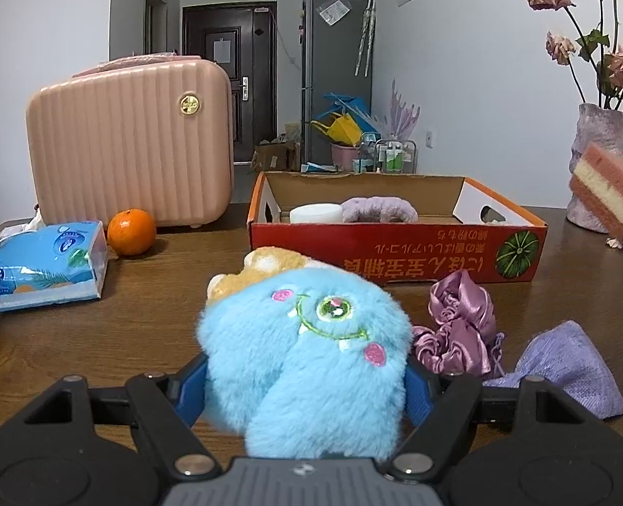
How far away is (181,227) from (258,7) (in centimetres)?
455.9

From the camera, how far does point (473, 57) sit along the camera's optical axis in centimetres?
133.3

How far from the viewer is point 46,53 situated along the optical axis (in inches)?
77.15

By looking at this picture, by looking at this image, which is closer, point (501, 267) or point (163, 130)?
point (501, 267)

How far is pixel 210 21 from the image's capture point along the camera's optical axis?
12.830ft

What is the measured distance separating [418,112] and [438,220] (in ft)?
5.46

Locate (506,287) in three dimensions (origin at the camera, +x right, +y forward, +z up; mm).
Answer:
(219, 378, -37)

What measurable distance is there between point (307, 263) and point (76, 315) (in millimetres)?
233

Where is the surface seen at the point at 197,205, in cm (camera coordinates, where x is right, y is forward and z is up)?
(-15.5, 49.2, 6.6)

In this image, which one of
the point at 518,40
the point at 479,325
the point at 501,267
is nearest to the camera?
the point at 479,325

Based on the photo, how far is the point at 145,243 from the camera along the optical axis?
432 mm

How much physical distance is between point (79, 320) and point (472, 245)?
400 mm

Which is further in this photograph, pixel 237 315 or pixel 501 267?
pixel 501 267

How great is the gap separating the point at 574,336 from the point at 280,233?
0.27 m

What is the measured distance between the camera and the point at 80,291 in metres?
0.32

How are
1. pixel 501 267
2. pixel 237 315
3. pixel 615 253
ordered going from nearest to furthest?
pixel 237 315
pixel 501 267
pixel 615 253

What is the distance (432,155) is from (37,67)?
2826 mm

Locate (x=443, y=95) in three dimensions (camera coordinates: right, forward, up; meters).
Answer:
(0.654, 1.656, 0.783)

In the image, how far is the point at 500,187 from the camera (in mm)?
1267

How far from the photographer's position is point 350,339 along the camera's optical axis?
0.414 ft

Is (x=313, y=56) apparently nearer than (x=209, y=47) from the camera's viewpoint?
Yes

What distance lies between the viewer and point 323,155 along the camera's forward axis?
3.04m

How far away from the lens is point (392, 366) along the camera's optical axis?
0.12 m
